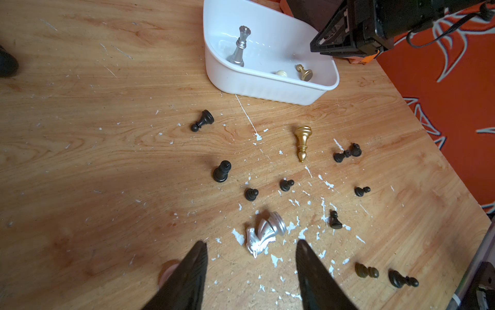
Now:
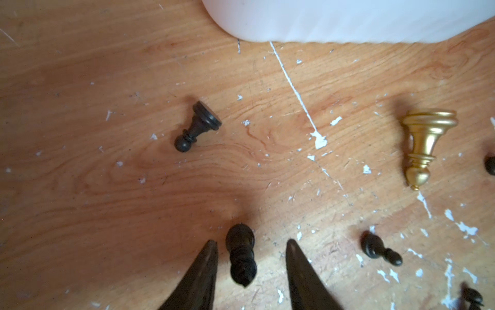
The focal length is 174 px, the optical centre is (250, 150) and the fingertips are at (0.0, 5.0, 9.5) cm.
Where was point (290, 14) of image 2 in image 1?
[243, 84]
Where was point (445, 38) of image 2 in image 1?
[308, 104]
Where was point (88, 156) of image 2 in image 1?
[144, 128]
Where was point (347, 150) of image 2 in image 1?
[271, 143]
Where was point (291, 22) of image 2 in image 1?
[244, 87]
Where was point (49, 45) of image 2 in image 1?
[132, 79]
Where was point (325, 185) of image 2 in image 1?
[261, 156]
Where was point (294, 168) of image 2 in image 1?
[247, 147]
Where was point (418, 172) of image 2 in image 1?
[302, 153]
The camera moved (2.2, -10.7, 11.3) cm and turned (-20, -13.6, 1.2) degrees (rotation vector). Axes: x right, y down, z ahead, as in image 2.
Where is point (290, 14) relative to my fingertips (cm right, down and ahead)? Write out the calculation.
Match in image 1: (243, 84)
Lens distortion: small, but non-square pixels can throw off triangulation
Estimated depth ≈ 10.1 cm
Right of the camera ≈ 2.3 cm
Down from the camera ≈ -7.4 cm
Offset = (right, down, depth) - fingertips = (2.3, -7.4, 10.1) - (0.0, 5.0, 9.5) = (2.3, -12.4, 0.6) cm
Between the fingers? no
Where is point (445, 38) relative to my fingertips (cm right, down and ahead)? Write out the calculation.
Match in image 1: (308, 104)
Lens distortion: small
Corrected for the turn = (308, 104) rotated by (20, 13.6, -1.2) degrees = (375, 14)
Shift in x = 375 - 445 = -70 px
Pixels from centre = 375 - 250 = 125 px
Depth = (focal length * move right - pixels from centre * move ahead) / shift = (174 * 2.2 - 125 * 11.3) / (-70) = (382.8 - 1412.5) / (-70) = -1029.7 / (-70) = 14.7 cm
Right of the camera ≈ 16.6 cm
Down from the camera ≈ -8.8 cm
Offset = (right, down, depth) - fingertips = (16.6, -8.8, 14.7) - (0.0, 5.0, 9.5) = (16.6, -13.8, 5.2) cm
Between the fingers? no
